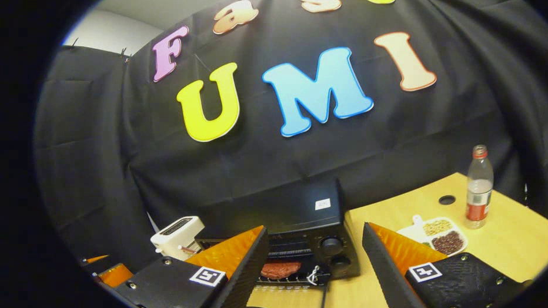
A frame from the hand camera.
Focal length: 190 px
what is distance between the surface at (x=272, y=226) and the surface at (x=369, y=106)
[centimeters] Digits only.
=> 51.5
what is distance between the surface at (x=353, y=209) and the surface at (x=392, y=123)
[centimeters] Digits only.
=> 36.1
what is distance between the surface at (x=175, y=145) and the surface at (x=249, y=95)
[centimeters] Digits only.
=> 45.4
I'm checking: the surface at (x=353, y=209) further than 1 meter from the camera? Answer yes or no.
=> No
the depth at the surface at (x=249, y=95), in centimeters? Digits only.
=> 68.7
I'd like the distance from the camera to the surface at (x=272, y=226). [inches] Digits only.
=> 13.2
